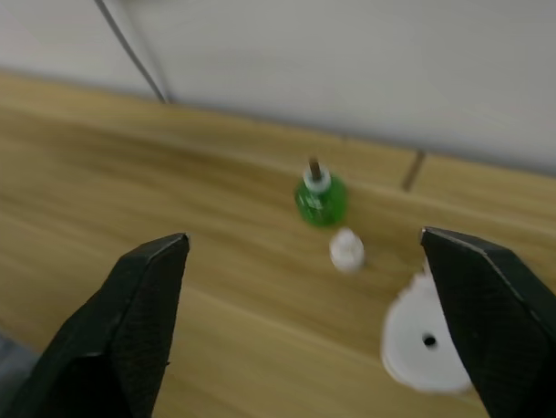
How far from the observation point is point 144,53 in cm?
39.4

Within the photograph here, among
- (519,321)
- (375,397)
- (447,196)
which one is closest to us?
(519,321)

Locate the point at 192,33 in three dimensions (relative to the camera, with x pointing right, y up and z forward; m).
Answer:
(-0.083, 0.170, 0.340)

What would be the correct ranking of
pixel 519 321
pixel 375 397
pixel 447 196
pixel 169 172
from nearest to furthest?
pixel 519 321 < pixel 375 397 < pixel 447 196 < pixel 169 172

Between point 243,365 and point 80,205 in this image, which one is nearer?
point 243,365

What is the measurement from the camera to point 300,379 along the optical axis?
257 millimetres

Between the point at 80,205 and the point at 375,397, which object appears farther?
the point at 80,205

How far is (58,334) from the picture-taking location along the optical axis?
2.36 inches

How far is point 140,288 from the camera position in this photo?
68 millimetres

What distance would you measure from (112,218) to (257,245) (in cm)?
15.4

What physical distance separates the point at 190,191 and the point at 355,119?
179 mm

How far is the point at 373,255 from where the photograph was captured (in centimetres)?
29.0

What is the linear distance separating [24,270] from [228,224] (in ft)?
0.672

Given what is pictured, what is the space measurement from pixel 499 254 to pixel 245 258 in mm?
246

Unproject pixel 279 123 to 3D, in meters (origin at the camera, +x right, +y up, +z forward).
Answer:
(0.002, 0.098, 0.408)

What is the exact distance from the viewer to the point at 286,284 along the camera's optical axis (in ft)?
0.951

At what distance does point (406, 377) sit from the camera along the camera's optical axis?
0.237m

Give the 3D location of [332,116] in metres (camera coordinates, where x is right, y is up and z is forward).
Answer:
(0.056, 0.095, 0.365)

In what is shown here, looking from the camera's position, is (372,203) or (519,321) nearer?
(519,321)

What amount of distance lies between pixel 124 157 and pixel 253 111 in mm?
153

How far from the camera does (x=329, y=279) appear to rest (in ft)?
0.939

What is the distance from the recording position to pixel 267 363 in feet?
0.869

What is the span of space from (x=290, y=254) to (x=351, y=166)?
4.10 inches
